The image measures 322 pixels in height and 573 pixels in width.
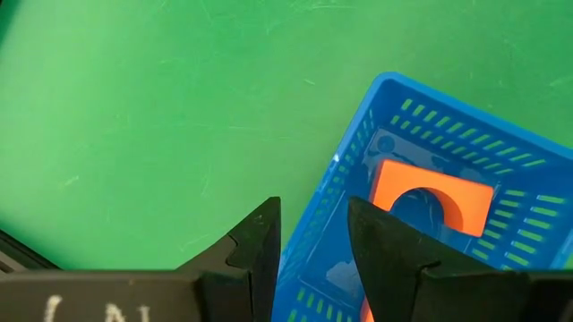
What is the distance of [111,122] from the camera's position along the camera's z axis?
235 millimetres

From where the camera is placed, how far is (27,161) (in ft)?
0.812

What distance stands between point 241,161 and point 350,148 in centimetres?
8.9

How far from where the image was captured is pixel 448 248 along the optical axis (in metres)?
0.067

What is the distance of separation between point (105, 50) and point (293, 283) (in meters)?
0.240

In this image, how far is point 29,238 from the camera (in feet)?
0.802

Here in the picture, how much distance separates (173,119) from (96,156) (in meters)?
0.074

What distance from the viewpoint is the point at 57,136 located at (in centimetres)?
24.4

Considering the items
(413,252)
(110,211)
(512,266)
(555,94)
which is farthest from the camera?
(110,211)

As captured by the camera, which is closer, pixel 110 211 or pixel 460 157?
pixel 460 157

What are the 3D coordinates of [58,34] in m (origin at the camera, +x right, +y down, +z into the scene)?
(-0.200, -0.112, 0.249)

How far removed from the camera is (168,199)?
223mm

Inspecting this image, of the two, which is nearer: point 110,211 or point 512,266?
point 512,266

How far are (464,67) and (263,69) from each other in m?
0.137

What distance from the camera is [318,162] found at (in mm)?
204

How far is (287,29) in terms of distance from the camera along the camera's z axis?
8.40 inches

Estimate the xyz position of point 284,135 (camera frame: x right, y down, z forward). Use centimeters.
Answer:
(-0.3, -2.0, 21.0)
